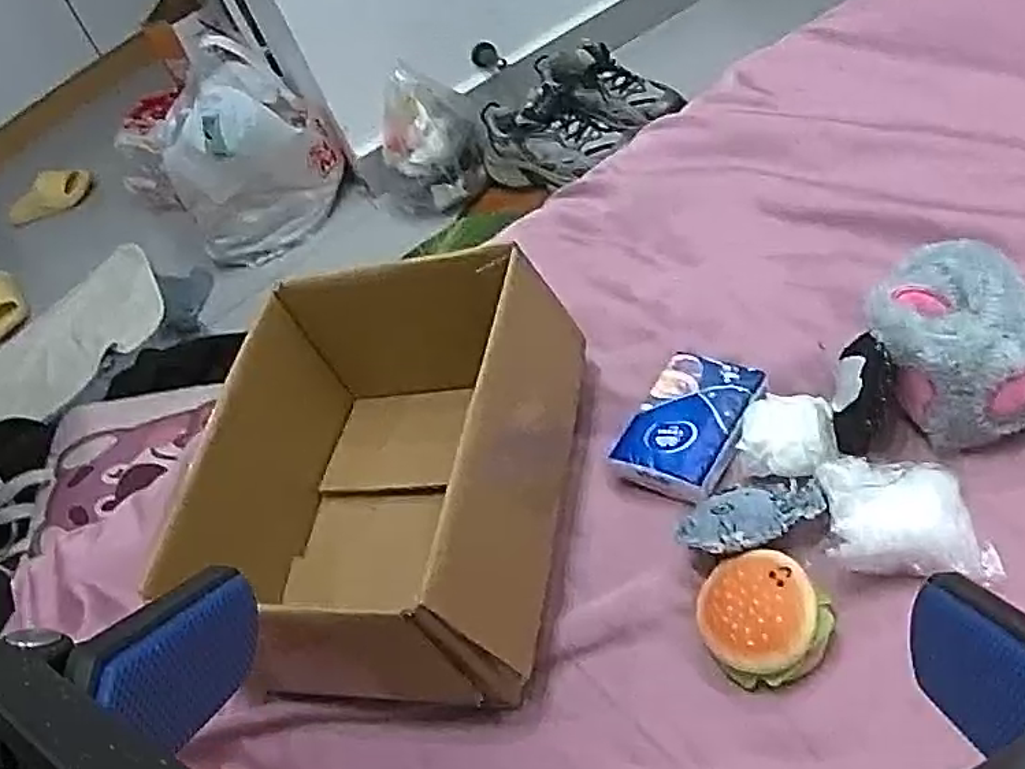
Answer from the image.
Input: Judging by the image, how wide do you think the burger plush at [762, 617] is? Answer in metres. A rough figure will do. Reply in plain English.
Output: Width-wise, the burger plush at [762, 617] comes in at 0.05m.
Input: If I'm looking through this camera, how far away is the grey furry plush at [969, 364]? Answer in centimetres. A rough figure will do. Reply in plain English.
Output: The distance from the camera to the grey furry plush at [969, 364] is 40cm.
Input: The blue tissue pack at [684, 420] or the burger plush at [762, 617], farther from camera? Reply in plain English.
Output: Checking the blue tissue pack at [684, 420] against the burger plush at [762, 617], the farther from the camera turns out to be the blue tissue pack.
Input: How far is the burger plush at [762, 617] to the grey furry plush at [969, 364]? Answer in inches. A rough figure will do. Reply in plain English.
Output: A string stretched from the burger plush at [762, 617] to the grey furry plush at [969, 364] would measure 5in.
